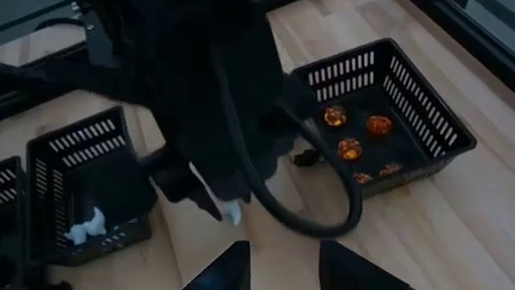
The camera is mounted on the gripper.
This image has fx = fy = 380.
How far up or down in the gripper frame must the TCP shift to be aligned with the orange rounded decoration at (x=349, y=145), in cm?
3.3 down
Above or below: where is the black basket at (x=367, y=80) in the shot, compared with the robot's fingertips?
Above.
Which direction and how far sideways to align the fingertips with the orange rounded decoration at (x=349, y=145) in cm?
9.1 right
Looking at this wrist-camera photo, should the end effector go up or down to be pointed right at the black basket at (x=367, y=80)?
up
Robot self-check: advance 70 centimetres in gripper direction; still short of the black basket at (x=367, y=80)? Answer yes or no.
No.
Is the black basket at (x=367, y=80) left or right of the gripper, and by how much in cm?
12.0 right
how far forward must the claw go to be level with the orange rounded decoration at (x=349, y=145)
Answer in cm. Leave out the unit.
27.6
